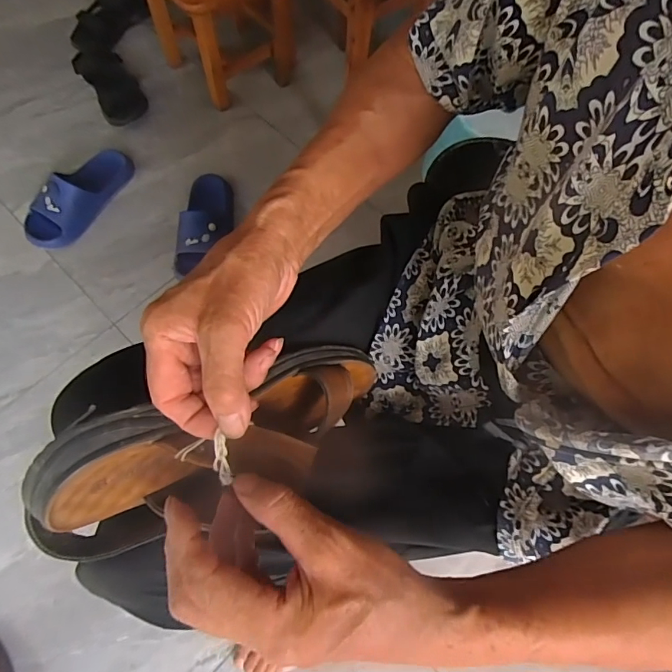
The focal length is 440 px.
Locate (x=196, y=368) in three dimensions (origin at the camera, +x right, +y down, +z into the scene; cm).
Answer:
(-9.5, 2.2, 30.3)

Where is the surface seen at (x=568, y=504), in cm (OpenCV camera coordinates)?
(18.8, 13.6, 35.8)

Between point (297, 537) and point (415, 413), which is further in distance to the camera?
point (415, 413)

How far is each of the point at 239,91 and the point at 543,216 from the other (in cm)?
113.8

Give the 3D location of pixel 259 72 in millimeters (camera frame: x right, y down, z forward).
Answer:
(-203, -694, 1169)

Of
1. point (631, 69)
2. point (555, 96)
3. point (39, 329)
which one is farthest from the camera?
point (39, 329)

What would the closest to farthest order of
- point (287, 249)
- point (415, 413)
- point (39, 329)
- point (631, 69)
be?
point (631, 69) → point (287, 249) → point (415, 413) → point (39, 329)

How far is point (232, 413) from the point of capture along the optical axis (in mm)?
272

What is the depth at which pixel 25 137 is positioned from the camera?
3.646 feet

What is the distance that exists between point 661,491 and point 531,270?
0.458 ft

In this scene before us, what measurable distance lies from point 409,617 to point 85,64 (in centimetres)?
141.7

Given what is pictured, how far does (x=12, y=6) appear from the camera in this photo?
4.110 ft

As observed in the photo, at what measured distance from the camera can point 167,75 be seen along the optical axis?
1.226 meters

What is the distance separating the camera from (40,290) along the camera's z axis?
95.3 centimetres

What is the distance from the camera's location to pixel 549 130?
0.824 ft

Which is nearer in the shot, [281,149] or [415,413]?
[415,413]

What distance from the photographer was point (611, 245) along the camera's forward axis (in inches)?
8.31

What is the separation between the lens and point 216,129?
1125mm

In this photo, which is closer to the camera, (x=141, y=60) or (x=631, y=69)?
(x=631, y=69)

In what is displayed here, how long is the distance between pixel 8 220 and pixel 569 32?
3.863 feet

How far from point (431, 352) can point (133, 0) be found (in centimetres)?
145.8

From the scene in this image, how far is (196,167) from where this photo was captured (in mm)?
1076

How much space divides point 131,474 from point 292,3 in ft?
3.997
